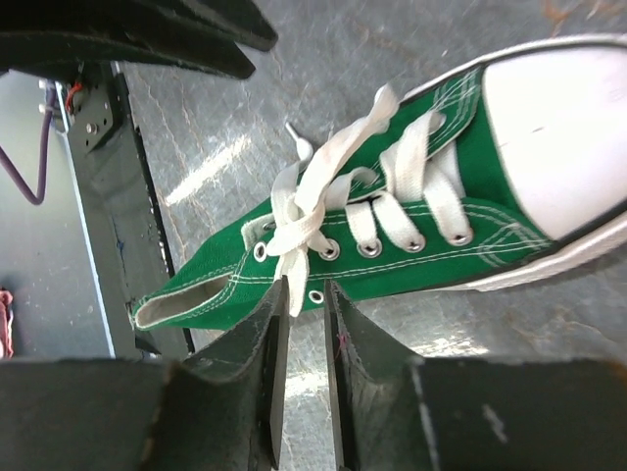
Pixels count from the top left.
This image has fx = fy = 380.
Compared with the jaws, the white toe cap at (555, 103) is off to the right.
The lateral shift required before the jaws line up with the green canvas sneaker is 64 mm to the right.
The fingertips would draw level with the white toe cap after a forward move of 34 mm.
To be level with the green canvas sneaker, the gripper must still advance 22 mm.
